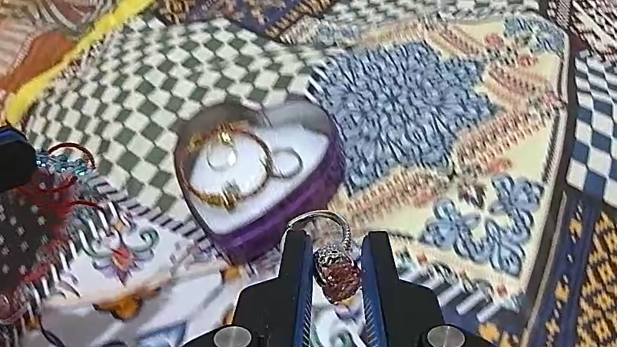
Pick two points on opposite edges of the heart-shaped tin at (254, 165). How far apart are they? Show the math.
True span: about 9.6 cm
Opposite edges: (192, 214), (325, 110)
Apparent span = sqrt((325 - 192)^2 + (214 - 110)^2) = 169 px
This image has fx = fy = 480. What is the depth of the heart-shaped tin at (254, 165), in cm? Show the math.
Distance = focal length * true span / apparent span = 480 * 9.6 / 169 = 27.3 cm
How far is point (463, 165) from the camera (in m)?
0.25
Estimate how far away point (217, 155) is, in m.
0.29
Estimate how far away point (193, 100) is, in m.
0.35
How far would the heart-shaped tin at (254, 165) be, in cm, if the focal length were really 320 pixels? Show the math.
Distance = focal length * true span / apparent span = 320 * 9.6 / 169 = 18.2 cm
